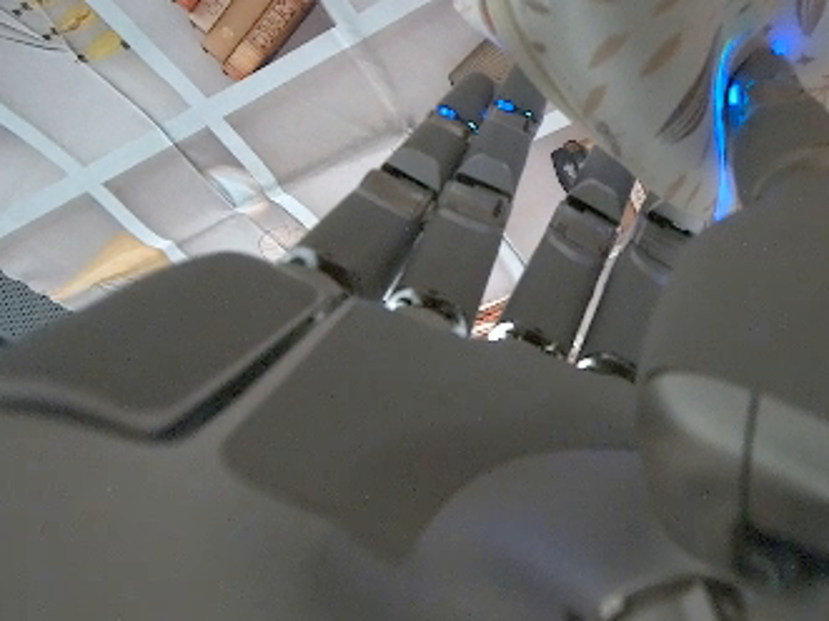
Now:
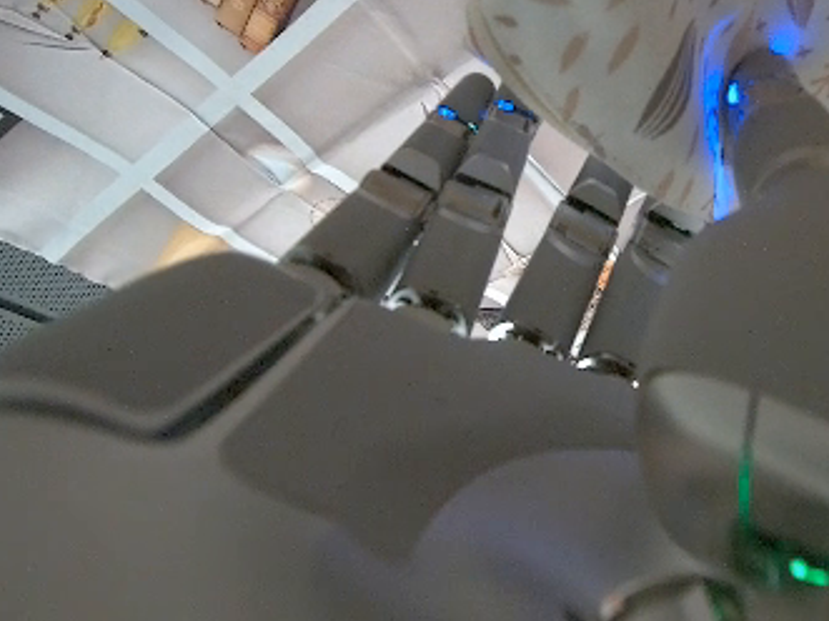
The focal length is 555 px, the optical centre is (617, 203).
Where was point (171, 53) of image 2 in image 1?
[149, 68]
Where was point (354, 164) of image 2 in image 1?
[313, 197]
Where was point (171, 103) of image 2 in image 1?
[139, 115]
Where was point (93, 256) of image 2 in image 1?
[17, 252]
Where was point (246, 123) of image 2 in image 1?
[212, 144]
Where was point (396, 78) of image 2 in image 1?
[372, 124]
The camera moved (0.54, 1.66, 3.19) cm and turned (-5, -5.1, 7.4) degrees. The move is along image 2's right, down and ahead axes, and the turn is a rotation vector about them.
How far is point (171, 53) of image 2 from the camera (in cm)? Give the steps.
Same point in image 1: (149, 68)
Lens distortion: small, but non-square pixels can throw off triangulation
Estimated depth ≈ 45.8 cm
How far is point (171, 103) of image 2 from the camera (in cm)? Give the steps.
Same point in image 1: (139, 115)
Lens distortion: small
Corrected for the turn = (139, 115) rotated by (5, 5.1, -7.4) degrees = (204, 129)
Shift in x = 204 - 171 = 33 px
Pixels from centre = 204 - 617 = -413 px
Depth = (focal length * move right - pixels from centre * move ahead) / shift = (555 * 0.54 - (-413) * 3.19) / 33 = (299.7 - (-1317.47)) / 33 = 1617.17 / 33 = 49.0 cm
